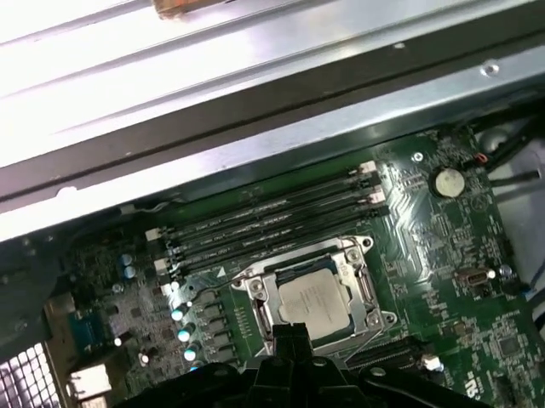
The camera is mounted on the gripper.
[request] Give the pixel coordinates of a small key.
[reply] no small key in this image
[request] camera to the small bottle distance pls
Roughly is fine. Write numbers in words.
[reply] not visible
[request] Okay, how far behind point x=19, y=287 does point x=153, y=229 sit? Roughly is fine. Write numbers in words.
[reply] six centimetres
